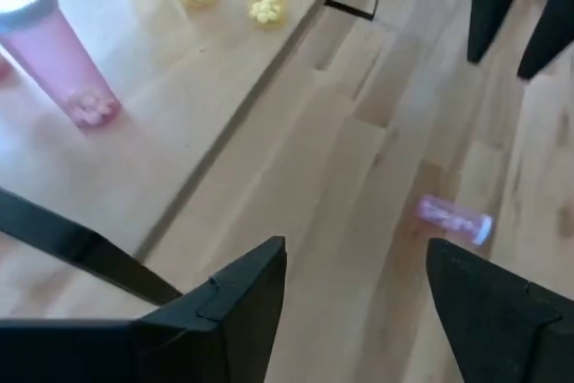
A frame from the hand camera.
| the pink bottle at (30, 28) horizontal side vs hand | left |
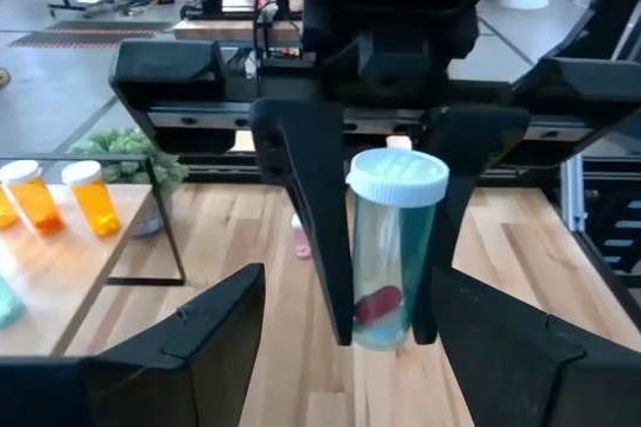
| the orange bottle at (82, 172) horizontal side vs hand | left |
